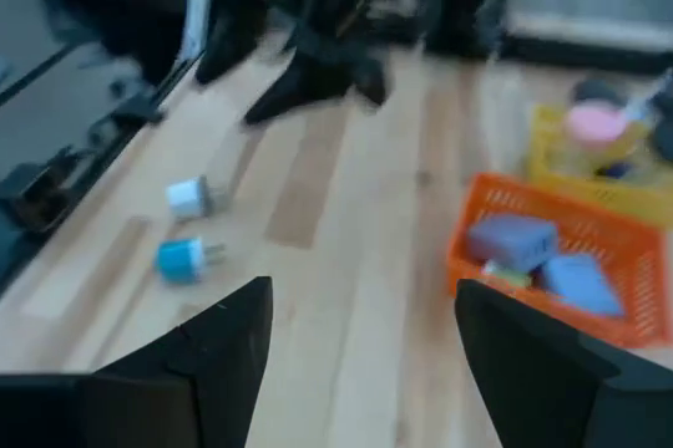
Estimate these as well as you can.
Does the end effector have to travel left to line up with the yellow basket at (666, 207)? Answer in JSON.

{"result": false}

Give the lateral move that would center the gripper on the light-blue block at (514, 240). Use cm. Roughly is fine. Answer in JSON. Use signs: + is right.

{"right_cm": 13}

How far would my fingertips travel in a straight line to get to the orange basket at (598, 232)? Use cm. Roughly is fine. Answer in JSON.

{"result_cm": 33}

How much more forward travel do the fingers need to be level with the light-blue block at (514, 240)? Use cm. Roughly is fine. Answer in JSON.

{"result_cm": 20}

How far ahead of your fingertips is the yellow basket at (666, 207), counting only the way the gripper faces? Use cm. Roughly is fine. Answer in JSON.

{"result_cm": 25}

